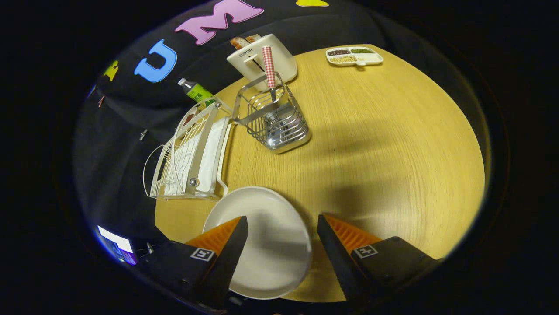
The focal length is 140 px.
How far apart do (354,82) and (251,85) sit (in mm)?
201

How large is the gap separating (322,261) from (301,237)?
0.045 meters

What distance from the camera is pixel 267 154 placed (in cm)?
24.0

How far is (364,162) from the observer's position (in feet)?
0.508

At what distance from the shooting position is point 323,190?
0.548 ft

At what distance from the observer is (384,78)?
0.609ft

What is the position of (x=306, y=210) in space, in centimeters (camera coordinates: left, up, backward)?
(-2.8, -6.5, -16.5)

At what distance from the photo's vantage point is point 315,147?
7.93 inches

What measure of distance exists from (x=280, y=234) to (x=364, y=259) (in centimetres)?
12.5

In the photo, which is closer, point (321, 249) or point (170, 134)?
point (321, 249)

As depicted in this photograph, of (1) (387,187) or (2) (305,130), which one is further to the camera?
(2) (305,130)

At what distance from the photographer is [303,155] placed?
0.674 ft

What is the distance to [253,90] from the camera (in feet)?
1.237

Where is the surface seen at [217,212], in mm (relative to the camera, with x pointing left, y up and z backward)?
(114, -97, -217)

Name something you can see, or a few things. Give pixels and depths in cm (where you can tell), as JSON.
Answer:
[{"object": "plate", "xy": [266, 244], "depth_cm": 16.1}, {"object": "basket", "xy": [276, 117]}, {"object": "dish rack", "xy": [188, 157], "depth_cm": 39.7}, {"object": "toaster", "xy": [259, 60], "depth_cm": 22.9}, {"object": "bench", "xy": [371, 144], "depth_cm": 15.9}, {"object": "wooden table", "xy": [393, 153], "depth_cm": 13.8}]

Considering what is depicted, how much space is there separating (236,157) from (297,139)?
14.1cm

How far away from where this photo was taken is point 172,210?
362 mm

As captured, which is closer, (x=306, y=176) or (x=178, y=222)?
(x=306, y=176)
